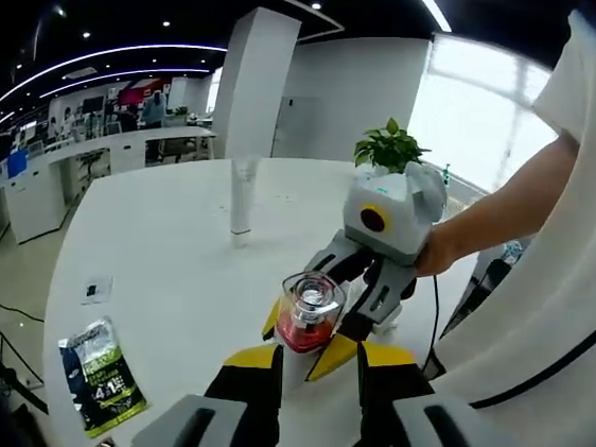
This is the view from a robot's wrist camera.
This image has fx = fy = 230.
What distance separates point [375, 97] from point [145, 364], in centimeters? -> 311.1cm.
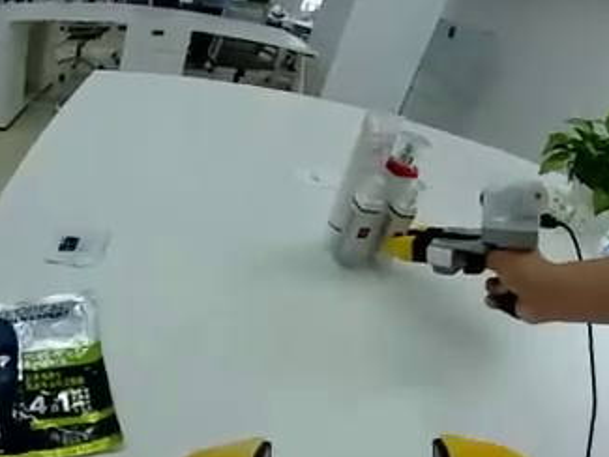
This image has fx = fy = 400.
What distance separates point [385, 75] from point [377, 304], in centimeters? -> 274.3cm.
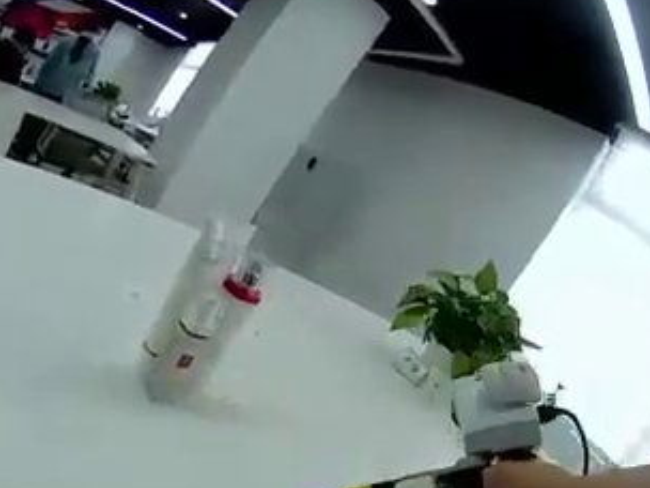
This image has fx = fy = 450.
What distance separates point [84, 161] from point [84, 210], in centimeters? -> 277.9cm.
